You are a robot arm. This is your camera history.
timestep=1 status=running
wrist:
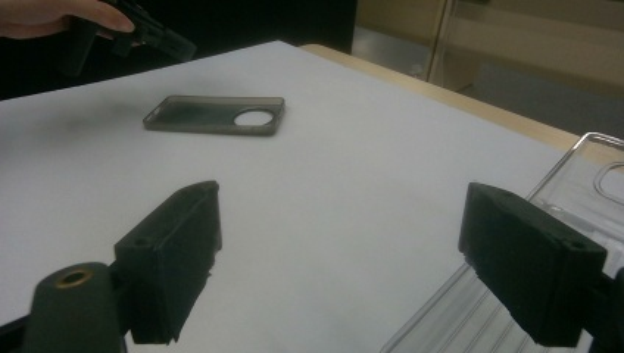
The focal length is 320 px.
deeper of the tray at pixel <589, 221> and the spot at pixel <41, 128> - the spot at pixel <41, 128>
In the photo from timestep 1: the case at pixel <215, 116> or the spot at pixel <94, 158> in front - the spot at pixel <94, 158>
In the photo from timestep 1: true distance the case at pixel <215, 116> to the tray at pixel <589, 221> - 40.0 centimeters
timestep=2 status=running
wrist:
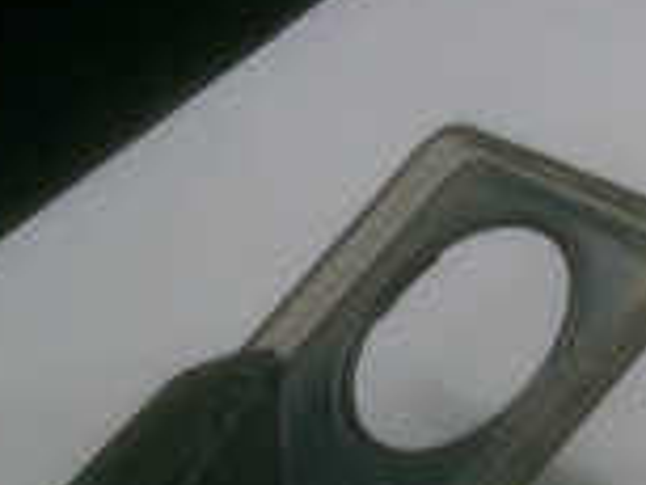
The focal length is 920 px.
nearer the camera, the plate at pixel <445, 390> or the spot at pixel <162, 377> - the plate at pixel <445, 390>
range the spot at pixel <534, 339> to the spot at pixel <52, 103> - 65.1 centimeters
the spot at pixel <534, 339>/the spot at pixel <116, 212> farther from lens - the spot at pixel <116, 212>
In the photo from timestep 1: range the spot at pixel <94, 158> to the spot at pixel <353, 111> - 30.7 centimeters
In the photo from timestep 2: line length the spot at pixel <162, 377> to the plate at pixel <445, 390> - 10.9 centimeters
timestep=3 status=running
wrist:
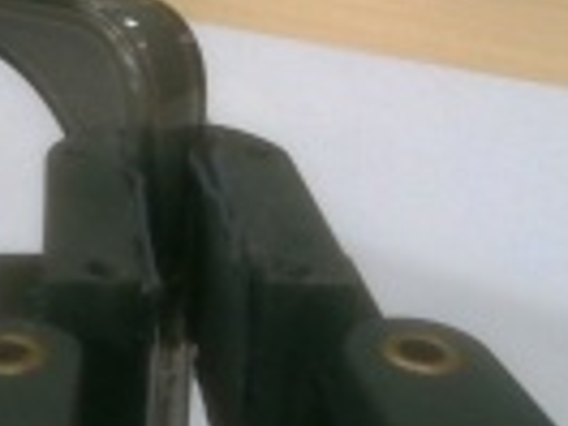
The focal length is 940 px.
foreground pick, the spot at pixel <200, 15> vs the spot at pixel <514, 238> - the spot at pixel <514, 238>
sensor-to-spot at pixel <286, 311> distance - 8.0 centimeters
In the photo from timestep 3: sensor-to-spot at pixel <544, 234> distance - 32.5 centimeters
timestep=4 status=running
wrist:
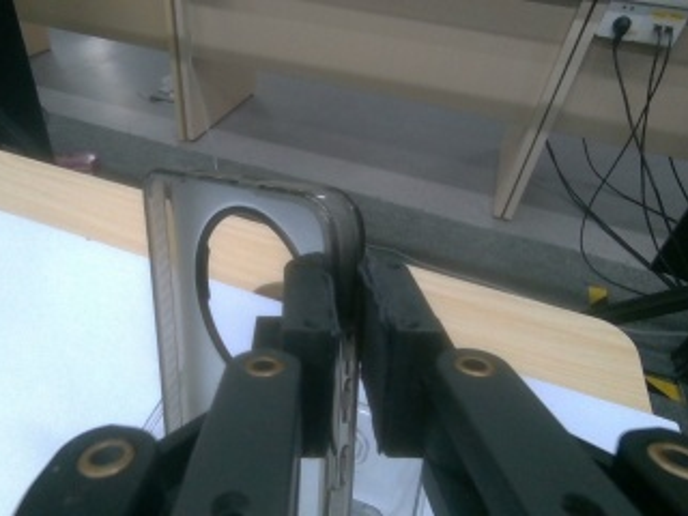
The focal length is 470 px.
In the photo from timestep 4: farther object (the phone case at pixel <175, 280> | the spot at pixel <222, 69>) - the spot at pixel <222, 69>
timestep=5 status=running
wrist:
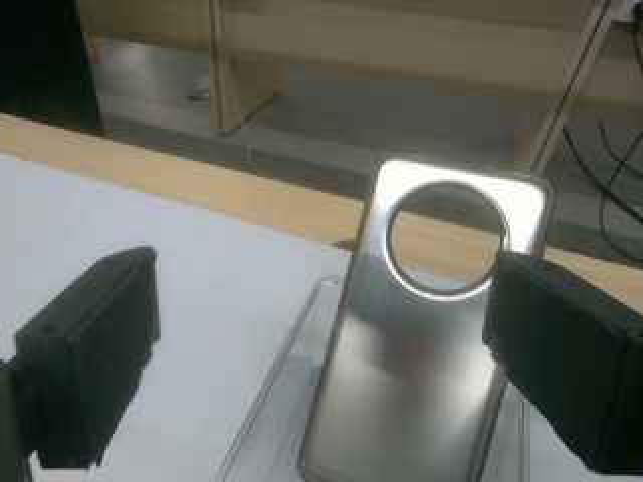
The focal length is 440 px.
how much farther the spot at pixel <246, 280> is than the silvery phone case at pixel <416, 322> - 10.9 centimeters
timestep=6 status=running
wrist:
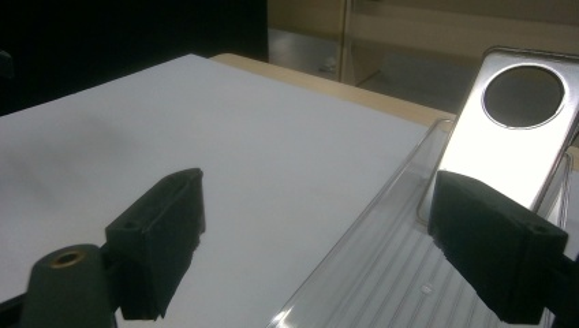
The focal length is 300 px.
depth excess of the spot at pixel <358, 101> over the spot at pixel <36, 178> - 16.7 centimeters
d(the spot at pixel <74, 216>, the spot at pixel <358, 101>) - 42.4 centimeters
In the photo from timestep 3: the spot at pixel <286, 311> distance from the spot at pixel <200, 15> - 42.4 centimeters
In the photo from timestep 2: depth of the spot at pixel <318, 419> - 17.1 centimeters
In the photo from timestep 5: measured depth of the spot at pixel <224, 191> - 43.7 centimeters
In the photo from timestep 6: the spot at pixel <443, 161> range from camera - 26.5 centimeters
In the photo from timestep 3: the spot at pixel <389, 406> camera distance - 6.9 centimeters
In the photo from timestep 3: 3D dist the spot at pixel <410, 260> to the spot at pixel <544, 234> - 4.2 centimeters
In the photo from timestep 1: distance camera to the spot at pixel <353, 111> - 42.5 centimeters
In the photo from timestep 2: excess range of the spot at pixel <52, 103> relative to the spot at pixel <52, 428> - 50.2 centimeters
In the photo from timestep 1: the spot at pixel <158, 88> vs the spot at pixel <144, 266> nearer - the spot at pixel <144, 266>
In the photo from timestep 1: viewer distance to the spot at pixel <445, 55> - 171.5 centimeters
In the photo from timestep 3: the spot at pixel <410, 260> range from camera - 32.5 centimeters
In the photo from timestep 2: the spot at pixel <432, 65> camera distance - 40.9 centimeters
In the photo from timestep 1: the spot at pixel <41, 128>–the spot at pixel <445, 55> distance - 180.1 centimeters
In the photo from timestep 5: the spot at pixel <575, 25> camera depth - 130.2 centimeters
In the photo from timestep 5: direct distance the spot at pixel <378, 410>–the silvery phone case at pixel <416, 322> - 4.6 centimeters
